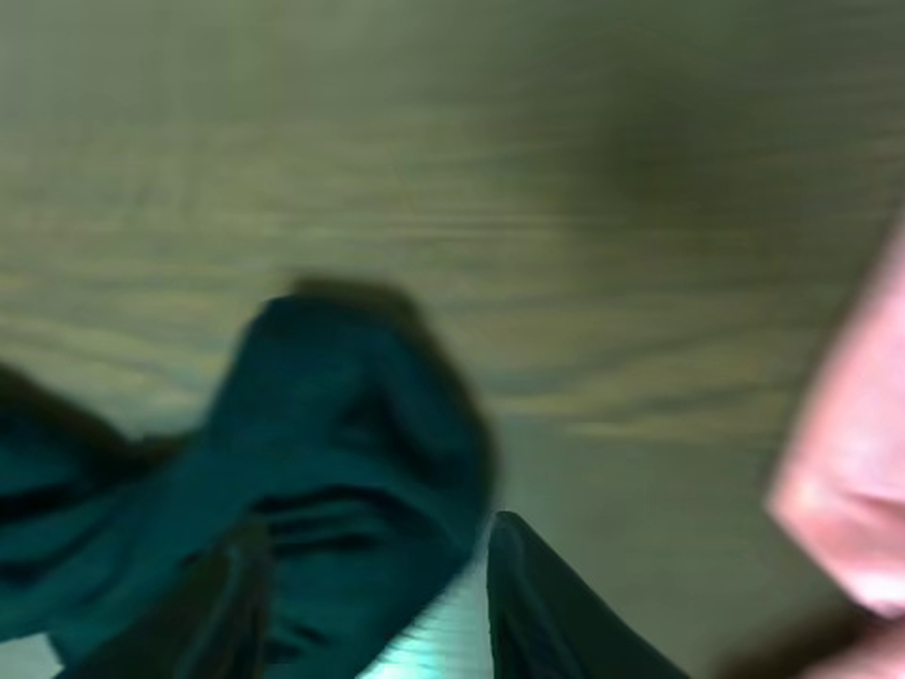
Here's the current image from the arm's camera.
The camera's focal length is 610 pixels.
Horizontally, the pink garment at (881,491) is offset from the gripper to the right.
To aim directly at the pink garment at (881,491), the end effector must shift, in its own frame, down.
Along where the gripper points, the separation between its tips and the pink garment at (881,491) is 11.4 cm.
